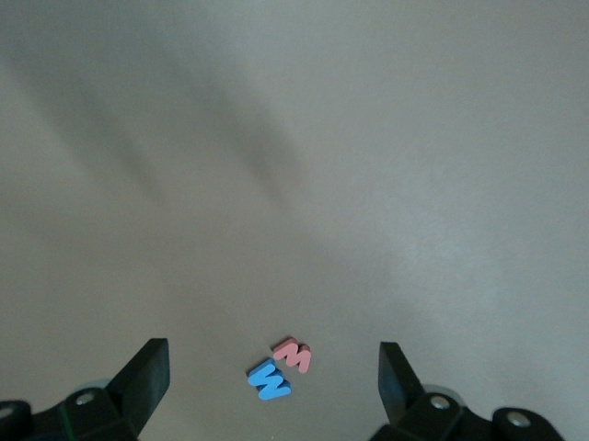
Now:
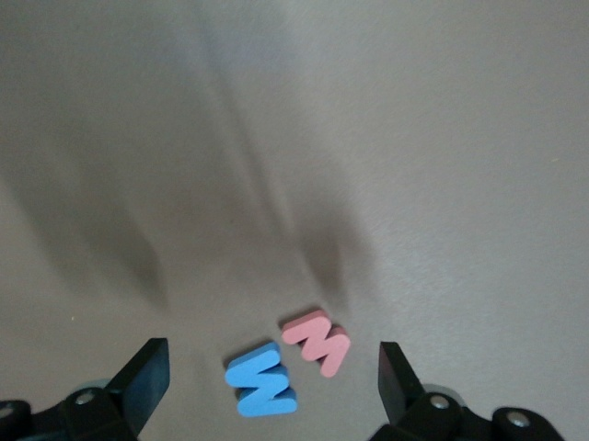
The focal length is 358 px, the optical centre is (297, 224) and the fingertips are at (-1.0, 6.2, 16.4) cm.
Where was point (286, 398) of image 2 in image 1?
[284, 387]
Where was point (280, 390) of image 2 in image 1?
[279, 383]
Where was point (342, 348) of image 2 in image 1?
[307, 357]
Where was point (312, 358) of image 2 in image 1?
[292, 364]
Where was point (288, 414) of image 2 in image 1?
[287, 395]
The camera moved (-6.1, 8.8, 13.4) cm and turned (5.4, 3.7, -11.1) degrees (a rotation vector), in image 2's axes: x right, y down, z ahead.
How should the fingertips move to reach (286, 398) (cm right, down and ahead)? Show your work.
Same point in image 1: (284, 387)
Lens distortion: small
With the camera's turn undone = (284, 387) rotated by (-5.4, -3.7, 11.1) degrees = (223, 423)
Parallax in x = 223 - 286 = -63 px
Pixels from centre = 223 - 297 = -74 px
Depth = (focal length * move right - pixels from centre * move ahead) / parallax = (358 * (-6.1) - (-74) * 13.4) / (-63) = (-2183.8 - (-991.6)) / (-63) = -1192.2 / (-63) = 18.9 cm
Right of the camera = (x - centre x) * depth / focal length = (286 - 297) * 18.9 / 358 = -0.6 cm
Down from the camera = (y - centre y) * depth / focal length = (398 - 224) * 18.9 / 358 = 9.2 cm
Offset = (right, down, depth) - fingertips = (-0.6, 9.2, 18.9) - (-1.0, 6.2, 16.4) = (0.4, 3.0, 2.5) cm
Between the fingers? no
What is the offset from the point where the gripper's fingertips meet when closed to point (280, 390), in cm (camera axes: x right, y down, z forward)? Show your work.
Same point in image 1: (279, 383)
Lens distortion: small
With the camera's turn undone = (279, 383) rotated by (-5.4, -3.7, 11.1) degrees = (219, 417)
Parallax in x = 219 - 280 = -61 px
Pixels from centre = 219 - 297 = -78 px
Depth = (focal length * move right - pixels from centre * move ahead) / parallax = (358 * (-6.1) - (-78) * 13.4) / (-61) = (-2183.8 - (-1045.2)) / (-61) = -1138.6 / (-61) = 18.7 cm
Right of the camera = (x - centre x) * depth / focal length = (280 - 297) * 18.7 / 358 = -0.9 cm
Down from the camera = (y - centre y) * depth / focal length = (390 - 224) * 18.7 / 358 = 8.7 cm
Offset = (right, down, depth) - fingertips = (-0.9, 8.7, 18.7) - (-1.0, 6.2, 16.4) = (0.1, 2.5, 2.3) cm
Between the fingers? no
